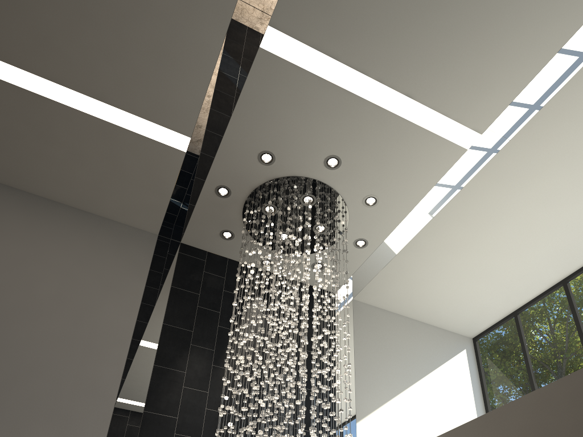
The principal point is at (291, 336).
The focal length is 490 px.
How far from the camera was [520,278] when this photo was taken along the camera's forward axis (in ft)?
22.3

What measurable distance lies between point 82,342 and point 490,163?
4.76 metres

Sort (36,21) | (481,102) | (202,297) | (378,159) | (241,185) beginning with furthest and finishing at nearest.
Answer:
(202,297)
(241,185)
(378,159)
(481,102)
(36,21)

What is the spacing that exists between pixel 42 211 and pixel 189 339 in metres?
2.30

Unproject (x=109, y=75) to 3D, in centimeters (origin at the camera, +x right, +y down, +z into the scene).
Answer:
(-170, -244, 459)

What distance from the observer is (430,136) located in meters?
4.98

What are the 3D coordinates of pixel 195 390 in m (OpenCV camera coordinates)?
(-1.09, 0.61, 5.57)

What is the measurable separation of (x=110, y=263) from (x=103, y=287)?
0.37 meters

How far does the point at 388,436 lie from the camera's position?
644cm

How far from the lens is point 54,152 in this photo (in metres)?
5.36

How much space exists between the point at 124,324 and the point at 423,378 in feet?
13.9

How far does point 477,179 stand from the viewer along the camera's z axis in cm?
541

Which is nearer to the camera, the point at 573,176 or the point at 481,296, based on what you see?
the point at 573,176

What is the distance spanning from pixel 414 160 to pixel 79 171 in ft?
12.2

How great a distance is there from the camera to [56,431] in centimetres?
474

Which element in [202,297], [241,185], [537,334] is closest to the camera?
[241,185]

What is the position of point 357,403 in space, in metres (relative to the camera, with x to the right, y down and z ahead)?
(0.88, 0.88, 6.48)

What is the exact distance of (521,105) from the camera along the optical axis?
4.66 metres

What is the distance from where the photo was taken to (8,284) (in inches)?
206

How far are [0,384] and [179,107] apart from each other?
3208 mm

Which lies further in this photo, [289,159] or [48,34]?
[289,159]

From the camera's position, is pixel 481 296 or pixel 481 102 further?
pixel 481 296

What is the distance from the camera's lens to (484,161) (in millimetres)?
5214
